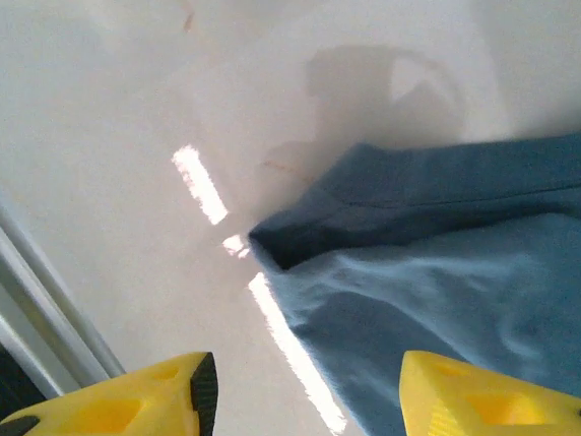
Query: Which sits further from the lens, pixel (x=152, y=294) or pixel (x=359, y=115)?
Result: pixel (x=152, y=294)
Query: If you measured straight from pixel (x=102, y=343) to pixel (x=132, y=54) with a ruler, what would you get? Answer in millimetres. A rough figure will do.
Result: 125
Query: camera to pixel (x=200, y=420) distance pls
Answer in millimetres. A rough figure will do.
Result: 82
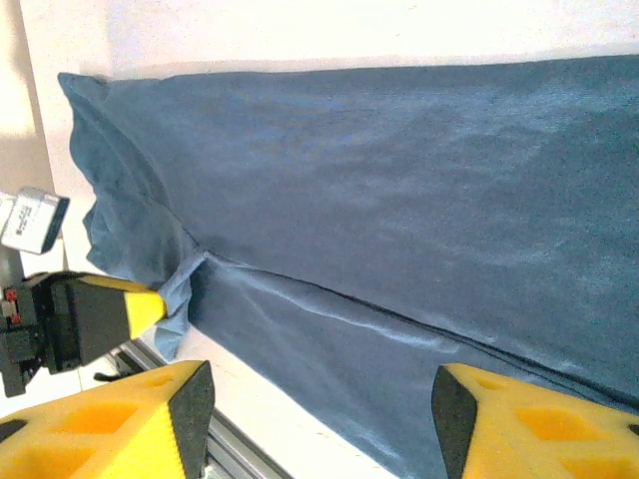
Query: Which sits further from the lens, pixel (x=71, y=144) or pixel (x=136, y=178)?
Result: pixel (x=71, y=144)
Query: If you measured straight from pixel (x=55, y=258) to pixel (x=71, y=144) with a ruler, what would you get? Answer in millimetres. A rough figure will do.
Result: 276
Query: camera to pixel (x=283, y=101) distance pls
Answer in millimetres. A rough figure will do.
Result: 228
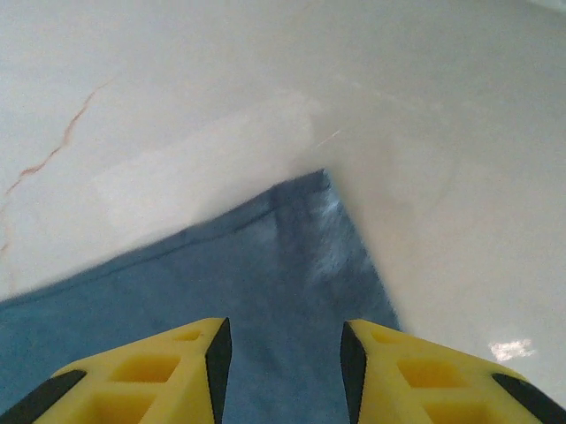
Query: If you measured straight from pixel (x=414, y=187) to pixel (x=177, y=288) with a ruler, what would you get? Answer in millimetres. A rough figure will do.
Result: 99
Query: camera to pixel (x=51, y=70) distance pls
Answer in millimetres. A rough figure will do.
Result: 133
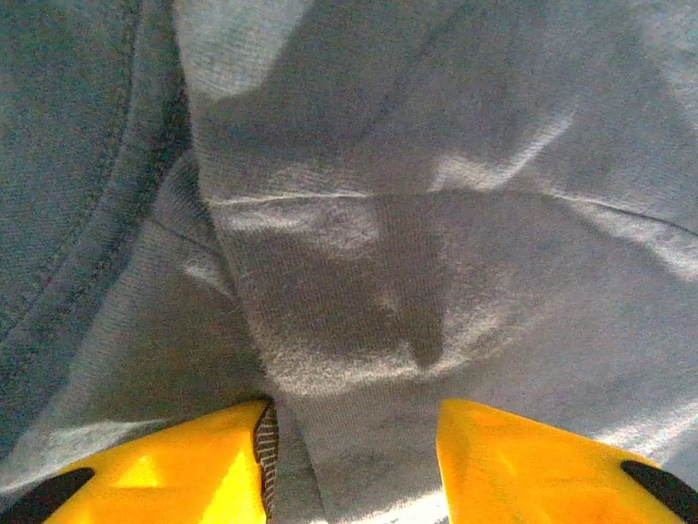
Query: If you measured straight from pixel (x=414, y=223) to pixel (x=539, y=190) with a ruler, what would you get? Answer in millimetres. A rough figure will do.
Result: 27
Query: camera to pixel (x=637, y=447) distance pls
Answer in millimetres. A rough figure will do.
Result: 131
